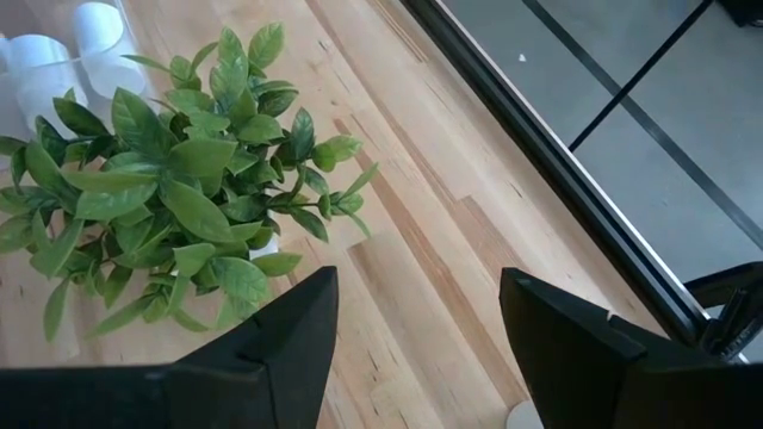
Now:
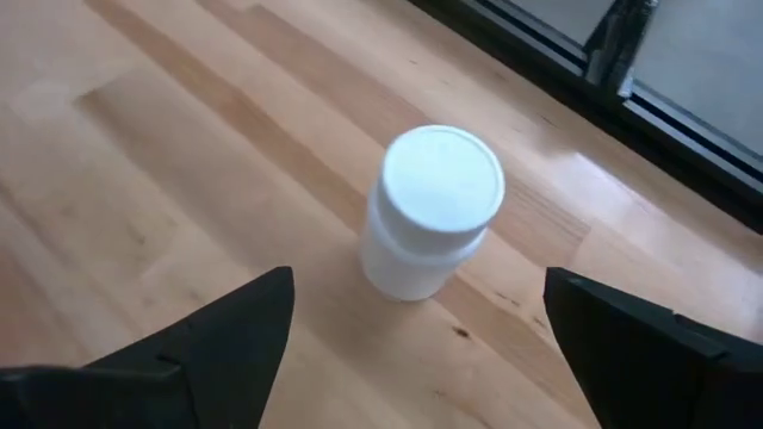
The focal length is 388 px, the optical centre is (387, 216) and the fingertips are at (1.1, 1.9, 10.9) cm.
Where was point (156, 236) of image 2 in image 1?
[385, 368]
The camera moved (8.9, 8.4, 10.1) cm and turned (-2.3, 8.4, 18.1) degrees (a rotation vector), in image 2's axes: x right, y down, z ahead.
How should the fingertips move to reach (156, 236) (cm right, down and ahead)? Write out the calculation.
Same point in image 1: (385, 368)
Lens distortion: small
With the camera's turn undone = (385, 368) rotated by (2.3, -8.4, -18.1) degrees = (374, 353)
Shift in x = 374 - 156 = 218 px
Pixels from centre = 374 - 387 = -13 px
Depth = (focal length · move right - pixels from centre · move ahead) / shift = (388 · 8.9 - (-13) · 10.1) / 218 = (3453.2 - (-131.3)) / 218 = 3584.5 / 218 = 16.4 cm
Right of the camera = (x - centre x) · depth / focal length = (156 - 387) · 16.4 / 388 = -9.8 cm
Down from the camera = (y - centre y) · depth / focal length = (236 - 216) · 16.4 / 388 = 0.8 cm
Offset = (right, down, depth) - fingertips = (-9.8, 0.8, 16.4) - (1.1, 1.9, 10.9) = (-10.9, -1.1, 5.5) cm
Is that point where the fingertips would close? no
